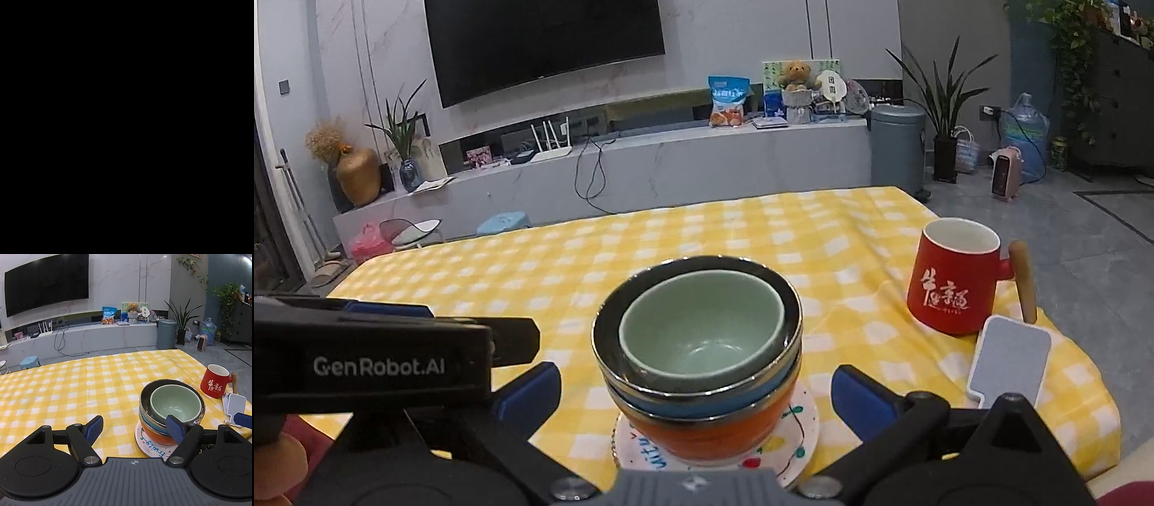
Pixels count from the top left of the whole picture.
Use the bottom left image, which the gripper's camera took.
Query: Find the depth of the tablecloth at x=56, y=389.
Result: That's 46.9 cm.
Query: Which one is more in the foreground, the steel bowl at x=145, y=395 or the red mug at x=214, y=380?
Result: Looks like the steel bowl.
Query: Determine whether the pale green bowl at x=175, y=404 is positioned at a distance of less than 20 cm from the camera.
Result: no
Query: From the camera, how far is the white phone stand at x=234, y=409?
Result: Depth: 32.0 cm.
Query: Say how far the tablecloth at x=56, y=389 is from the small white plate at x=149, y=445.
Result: Somewhere around 36.6 cm.
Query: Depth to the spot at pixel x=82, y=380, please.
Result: Roughly 51.5 cm.
